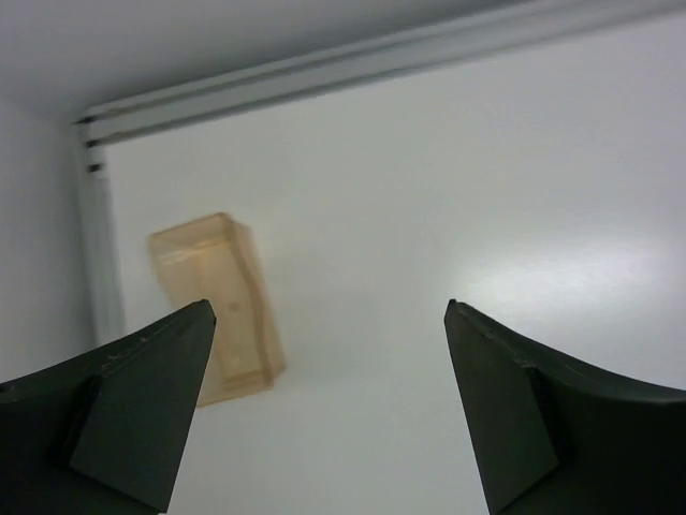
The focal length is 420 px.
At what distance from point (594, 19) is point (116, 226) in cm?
52.4

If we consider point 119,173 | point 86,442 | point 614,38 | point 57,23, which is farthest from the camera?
point 119,173

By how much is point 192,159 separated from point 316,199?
14.0 centimetres

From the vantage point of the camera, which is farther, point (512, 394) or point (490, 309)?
point (490, 309)

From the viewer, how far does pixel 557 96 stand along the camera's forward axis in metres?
0.40

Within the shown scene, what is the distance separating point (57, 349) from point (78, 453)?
486 millimetres

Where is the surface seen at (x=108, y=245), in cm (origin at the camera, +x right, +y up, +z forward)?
(-25.2, 1.3, 45.2)

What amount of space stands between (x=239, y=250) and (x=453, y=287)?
21.4 centimetres

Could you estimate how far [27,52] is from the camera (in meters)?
0.38

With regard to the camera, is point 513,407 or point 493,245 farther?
point 493,245

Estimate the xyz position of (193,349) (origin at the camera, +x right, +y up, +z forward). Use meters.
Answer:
(-0.046, -0.028, 0.130)

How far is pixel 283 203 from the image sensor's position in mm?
428

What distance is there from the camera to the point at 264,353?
1.365ft

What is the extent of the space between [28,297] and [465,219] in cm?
46.0

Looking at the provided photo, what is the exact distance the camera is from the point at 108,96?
46.2cm

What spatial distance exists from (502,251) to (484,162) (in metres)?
0.09

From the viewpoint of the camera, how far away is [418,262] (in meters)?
0.41

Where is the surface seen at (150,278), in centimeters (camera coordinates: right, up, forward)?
(-20.1, -2.2, 44.0)

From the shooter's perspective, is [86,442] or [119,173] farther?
[119,173]

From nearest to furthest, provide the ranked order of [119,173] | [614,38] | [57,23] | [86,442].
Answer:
[86,442]
[57,23]
[614,38]
[119,173]

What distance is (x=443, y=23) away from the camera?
415 mm

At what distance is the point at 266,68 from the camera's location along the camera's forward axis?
43.4cm

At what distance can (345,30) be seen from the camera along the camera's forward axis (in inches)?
16.36
